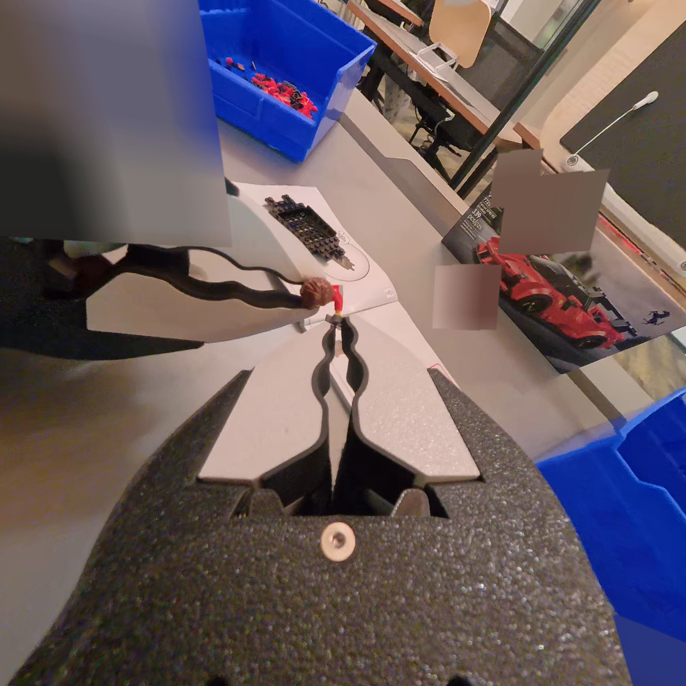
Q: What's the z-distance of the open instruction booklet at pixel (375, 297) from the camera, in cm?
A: Roughly 30.5 cm.
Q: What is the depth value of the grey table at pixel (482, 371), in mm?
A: About 328 mm.
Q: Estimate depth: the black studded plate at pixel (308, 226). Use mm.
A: It's about 320 mm away.
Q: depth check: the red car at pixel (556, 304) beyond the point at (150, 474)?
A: yes
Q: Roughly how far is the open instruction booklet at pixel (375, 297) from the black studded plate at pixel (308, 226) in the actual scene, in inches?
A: I get 4.3 in.
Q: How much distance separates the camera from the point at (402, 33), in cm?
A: Close to 177.2 cm.
